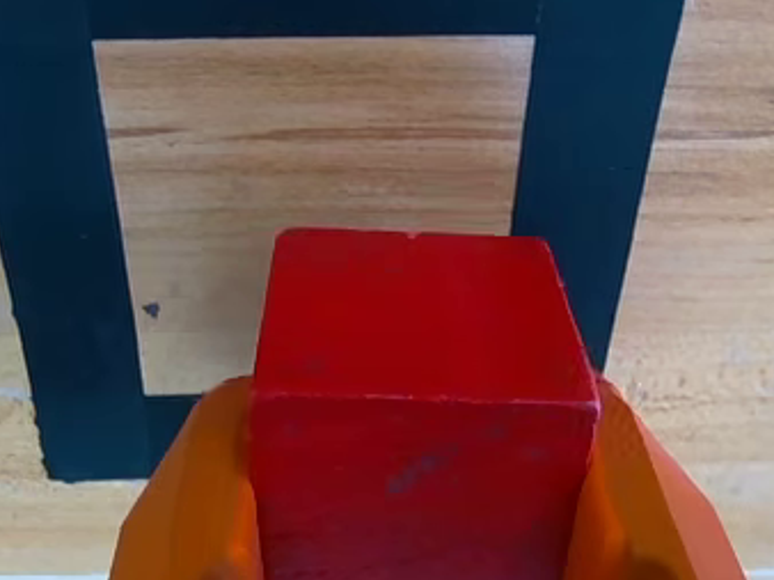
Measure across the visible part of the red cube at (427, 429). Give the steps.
Actual size: about 4.0 cm
Opposite edges: (250, 422), (591, 436)
Size in the image = sqrt((591 - 250)^2 + (436 - 422)^2) = 341 px
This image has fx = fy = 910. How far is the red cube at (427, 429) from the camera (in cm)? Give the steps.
Distance from the camera = focal length * actual size / size in the image = 910 * 4.0 / 341 = 10.7 cm
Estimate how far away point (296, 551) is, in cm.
11.7
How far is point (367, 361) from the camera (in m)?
0.106
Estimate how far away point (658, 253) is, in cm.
14.7
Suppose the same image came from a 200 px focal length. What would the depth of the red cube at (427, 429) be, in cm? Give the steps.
Distance from the camera = focal length * actual size / size in the image = 200 * 4.0 / 341 = 2.3 cm
